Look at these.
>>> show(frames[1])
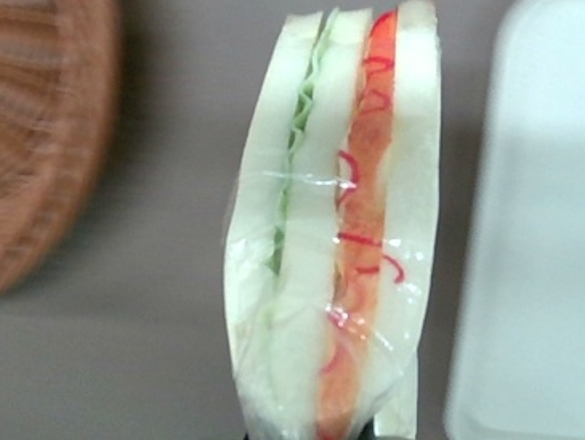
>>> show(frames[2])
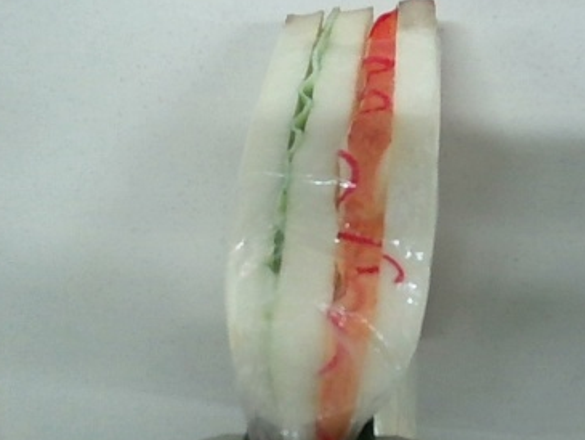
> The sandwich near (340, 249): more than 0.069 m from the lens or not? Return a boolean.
true
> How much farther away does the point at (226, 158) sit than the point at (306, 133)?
About 0.072 m further away.
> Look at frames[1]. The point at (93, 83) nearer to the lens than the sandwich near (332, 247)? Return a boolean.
false
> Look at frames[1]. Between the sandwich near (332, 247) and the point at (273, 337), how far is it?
Approximately 0.023 m.
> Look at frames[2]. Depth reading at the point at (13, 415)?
That's 0.279 m.
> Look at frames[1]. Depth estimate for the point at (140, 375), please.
Somewhere near 0.378 m.
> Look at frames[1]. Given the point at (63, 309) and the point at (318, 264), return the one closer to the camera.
It's the point at (318, 264).
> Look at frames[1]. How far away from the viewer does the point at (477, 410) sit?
0.347 m or so.
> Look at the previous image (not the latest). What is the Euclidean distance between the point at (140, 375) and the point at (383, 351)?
Estimated: 0.274 m.
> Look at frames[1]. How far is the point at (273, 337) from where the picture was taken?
Around 0.135 m.
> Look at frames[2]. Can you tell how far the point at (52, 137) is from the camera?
It's about 0.238 m away.
